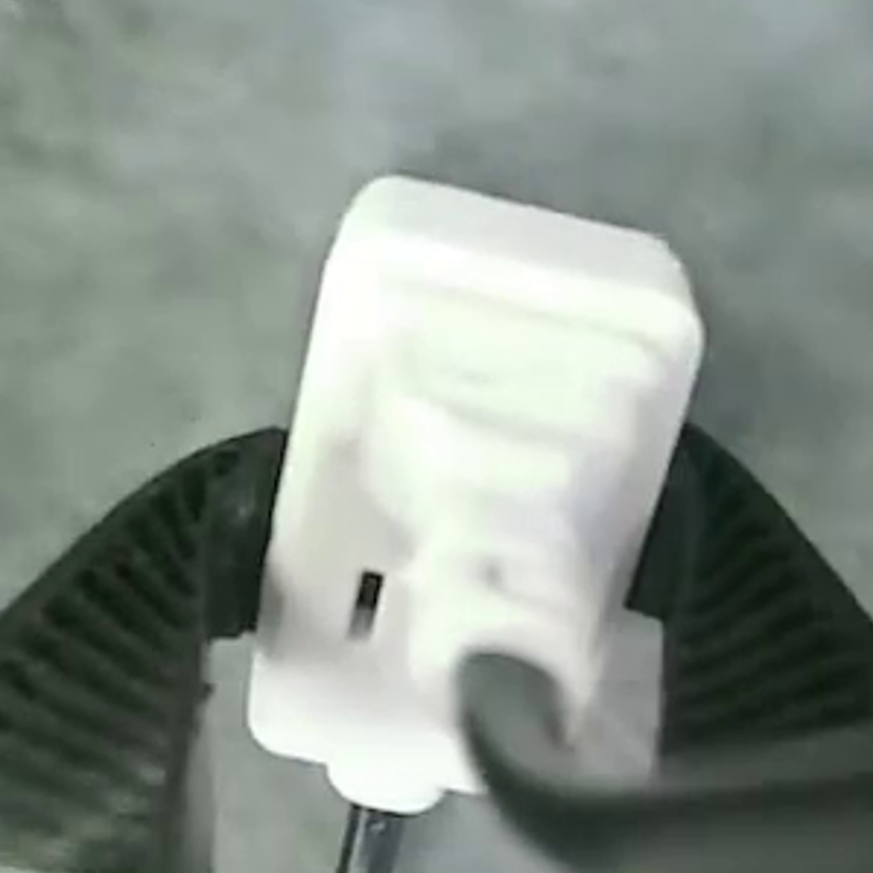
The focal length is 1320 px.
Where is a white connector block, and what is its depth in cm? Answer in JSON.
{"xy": [503, 354], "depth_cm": 10.3}
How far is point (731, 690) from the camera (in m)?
0.095
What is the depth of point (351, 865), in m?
0.153
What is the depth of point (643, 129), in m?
0.124
